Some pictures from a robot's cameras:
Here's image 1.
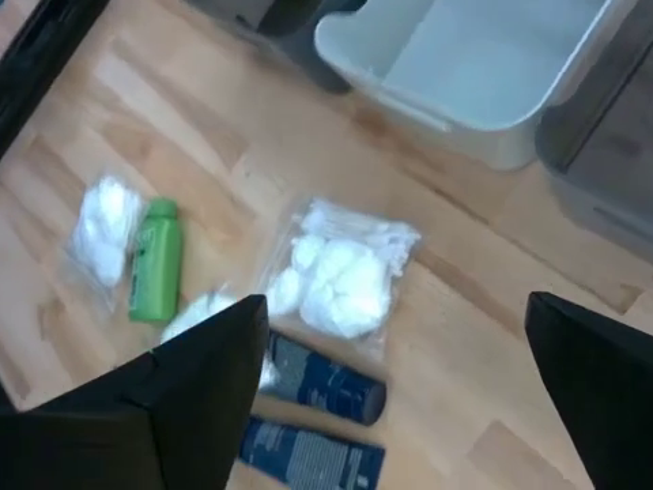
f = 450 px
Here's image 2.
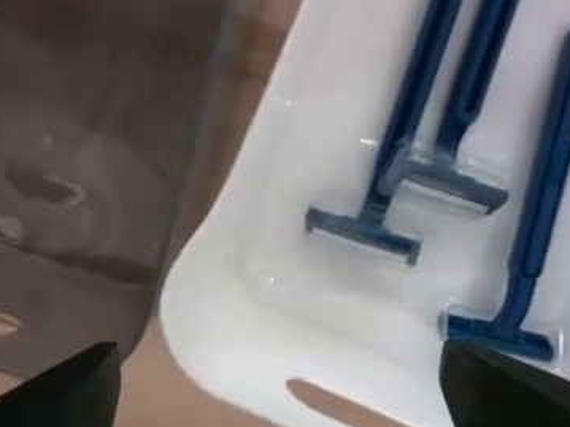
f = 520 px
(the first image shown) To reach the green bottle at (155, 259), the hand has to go left.
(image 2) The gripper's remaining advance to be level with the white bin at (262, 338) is nine centimetres.
